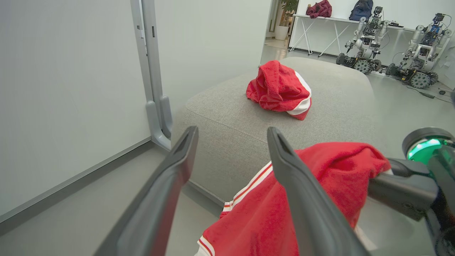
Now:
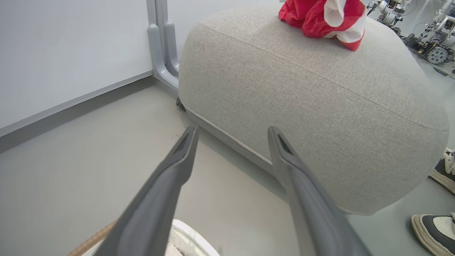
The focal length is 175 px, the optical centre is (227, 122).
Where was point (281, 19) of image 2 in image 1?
[248, 98]
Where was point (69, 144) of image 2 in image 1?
[75, 215]
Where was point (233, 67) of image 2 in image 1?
[211, 142]
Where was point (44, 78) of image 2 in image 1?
[57, 159]
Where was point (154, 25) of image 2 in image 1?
[151, 102]
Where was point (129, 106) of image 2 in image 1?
[130, 171]
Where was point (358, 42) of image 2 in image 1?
[305, 112]
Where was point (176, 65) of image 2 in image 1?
[171, 129]
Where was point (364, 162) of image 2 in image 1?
hidden
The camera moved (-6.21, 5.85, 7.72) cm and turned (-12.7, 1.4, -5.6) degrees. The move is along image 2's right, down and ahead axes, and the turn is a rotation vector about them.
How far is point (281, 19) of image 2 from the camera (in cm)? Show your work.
Match in image 1: (248, 98)
Lens distortion: small
Corrected for the turn = (248, 98) rotated by (12.7, -1.4, 5.6) degrees = (249, 59)
Parallax in y = 59 - 19 = 40 px
Pixels from centre = 59 - 122 = -63 px
Depth = (focal length * move down - pixels from centre * move ahead) / parallax = (175 * 5.85 - (-63) * 7.72) / 40 = (1023.75 - (-486.36)) / 40 = 1510.11 / 40 = 37.8 cm
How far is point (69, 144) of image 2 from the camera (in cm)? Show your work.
Match in image 1: (75, 215)
Lens distortion: too large to triangulate
Depth ~ 45.9 cm
